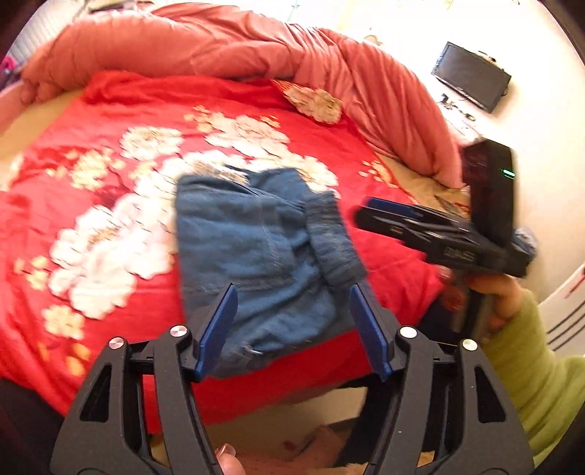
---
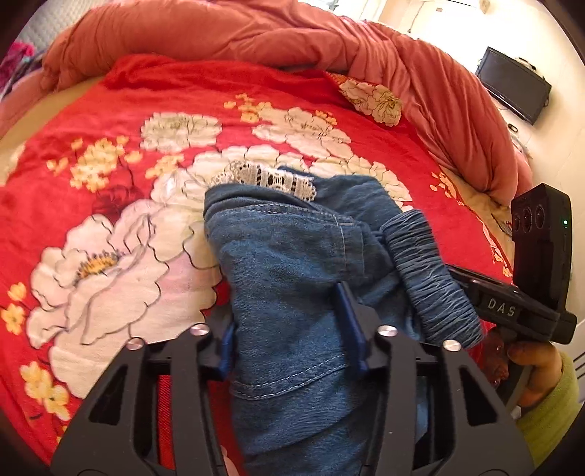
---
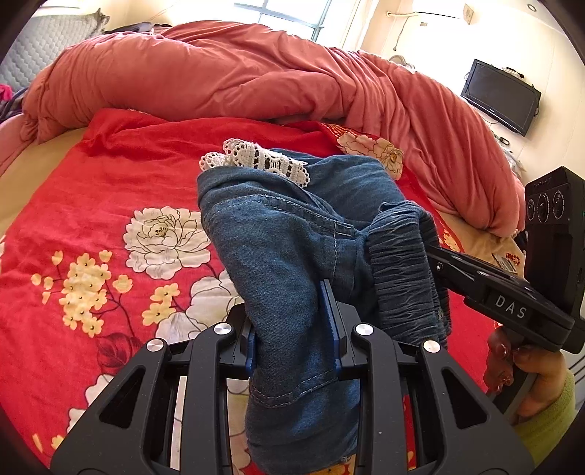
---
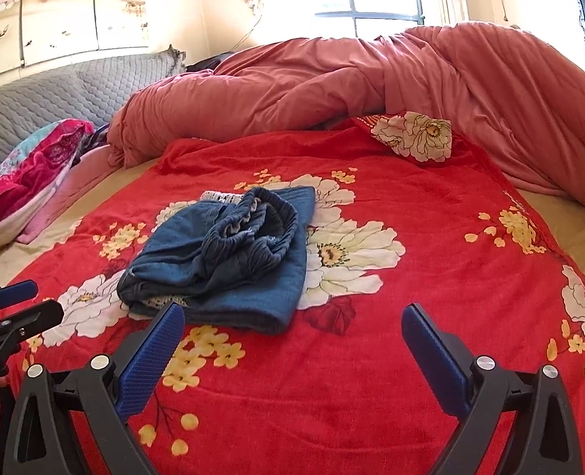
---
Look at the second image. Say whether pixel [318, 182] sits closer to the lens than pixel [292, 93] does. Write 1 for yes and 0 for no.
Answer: 1
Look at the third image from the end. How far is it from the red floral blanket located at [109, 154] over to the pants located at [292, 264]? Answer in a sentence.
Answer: From the red floral blanket located at [109, 154] to the pants located at [292, 264] it is 9.5 inches.
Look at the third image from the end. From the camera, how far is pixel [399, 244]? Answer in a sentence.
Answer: The distance between the lens and pixel [399, 244] is 5.1 inches.
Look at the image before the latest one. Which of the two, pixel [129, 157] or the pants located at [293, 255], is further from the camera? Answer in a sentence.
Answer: For pixel [129, 157] versus the pants located at [293, 255], the deeper object is pixel [129, 157].
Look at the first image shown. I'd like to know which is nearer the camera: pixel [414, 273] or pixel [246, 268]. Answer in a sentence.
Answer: Of pixel [414, 273] and pixel [246, 268], the lower depth value goes to pixel [246, 268].
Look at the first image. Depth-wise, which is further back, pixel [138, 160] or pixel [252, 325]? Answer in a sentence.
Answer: Comparing how far pixel [138, 160] and pixel [252, 325] are from the camera, the farther is pixel [138, 160].
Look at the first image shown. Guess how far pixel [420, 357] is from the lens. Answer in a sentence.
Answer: The depth of pixel [420, 357] is 2.3 inches.
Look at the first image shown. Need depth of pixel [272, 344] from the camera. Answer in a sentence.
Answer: Along the camera's viewing axis, pixel [272, 344] is 5.4 inches out.
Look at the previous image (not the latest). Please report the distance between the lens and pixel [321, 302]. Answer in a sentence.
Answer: Relative to the camera, pixel [321, 302] sits at a depth of 4.1 inches.
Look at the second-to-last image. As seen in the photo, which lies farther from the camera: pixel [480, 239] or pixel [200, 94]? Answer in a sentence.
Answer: Of pixel [480, 239] and pixel [200, 94], the camera is farther from pixel [480, 239].
